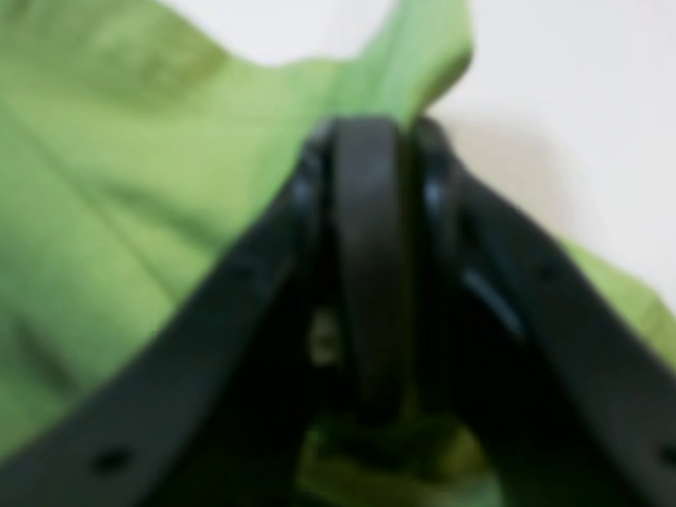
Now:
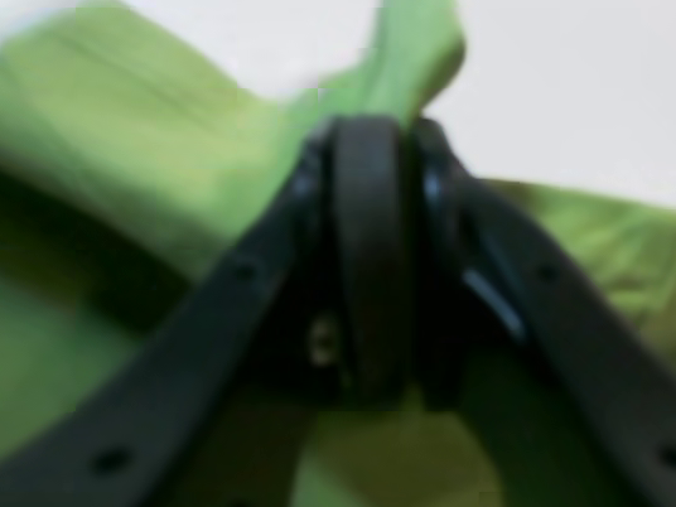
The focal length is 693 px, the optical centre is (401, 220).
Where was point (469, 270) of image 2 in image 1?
on the gripper
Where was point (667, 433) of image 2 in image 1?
on the gripper
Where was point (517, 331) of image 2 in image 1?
on the gripper
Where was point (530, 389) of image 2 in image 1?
on the gripper
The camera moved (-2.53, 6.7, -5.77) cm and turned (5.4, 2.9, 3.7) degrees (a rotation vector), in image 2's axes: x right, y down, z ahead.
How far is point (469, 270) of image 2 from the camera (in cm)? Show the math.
Same point in image 1: it moves with the camera, so can't triangulate
Depth by eye ~ 8.9 cm
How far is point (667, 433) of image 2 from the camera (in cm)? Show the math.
Same point in image 1: it moves with the camera, so can't triangulate
Depth by eye ~ 6.0 cm
